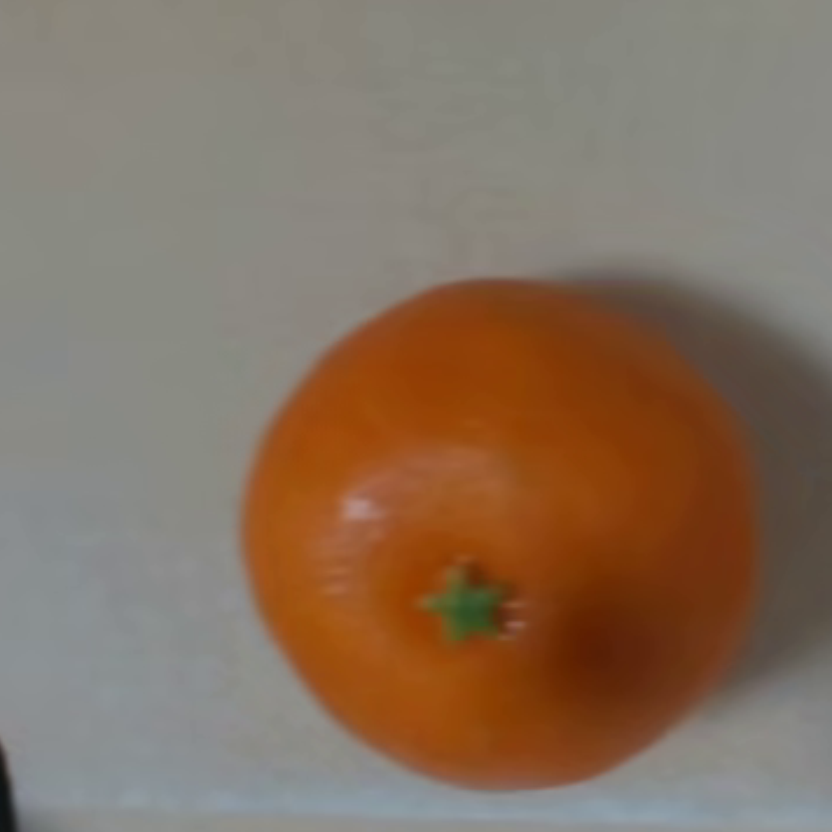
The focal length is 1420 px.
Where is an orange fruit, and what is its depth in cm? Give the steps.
Position in the image: (498, 522)
Opposite edges: (326, 355), (683, 712)
Apparent size = √((683 − 326)² + (712 − 355)²) = 505 px
True size ≈ 7.0 cm
Depth = focal length × true size / apparent size = 1420 × 7.0 / 505 = 19.7 cm
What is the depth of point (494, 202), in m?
0.232
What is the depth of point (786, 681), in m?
0.245
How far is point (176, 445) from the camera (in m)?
0.247
